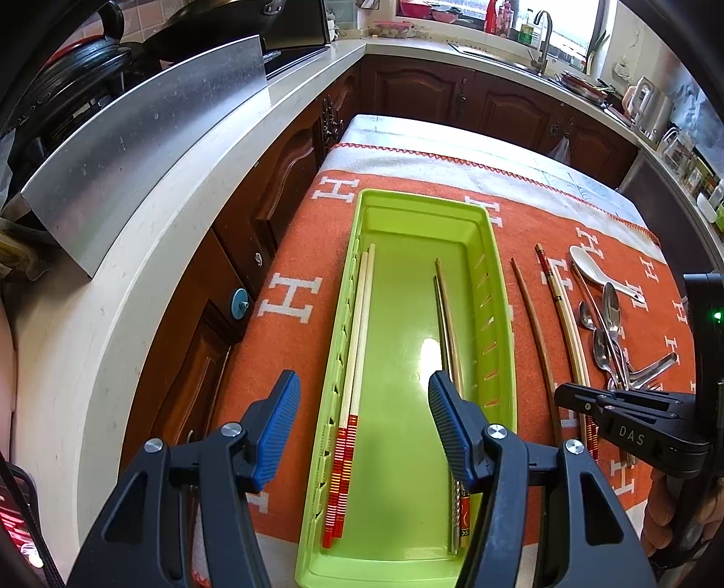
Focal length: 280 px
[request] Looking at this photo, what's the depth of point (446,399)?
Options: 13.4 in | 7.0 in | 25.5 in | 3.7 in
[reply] 3.7 in
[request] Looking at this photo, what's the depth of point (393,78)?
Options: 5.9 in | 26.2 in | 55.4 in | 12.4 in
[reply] 26.2 in
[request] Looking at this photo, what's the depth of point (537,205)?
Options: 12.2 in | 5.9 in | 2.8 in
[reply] 12.2 in
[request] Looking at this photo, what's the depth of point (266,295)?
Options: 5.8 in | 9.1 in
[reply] 9.1 in
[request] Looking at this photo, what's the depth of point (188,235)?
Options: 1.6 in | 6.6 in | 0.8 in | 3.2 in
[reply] 6.6 in
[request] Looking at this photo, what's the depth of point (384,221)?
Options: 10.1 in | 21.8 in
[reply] 10.1 in
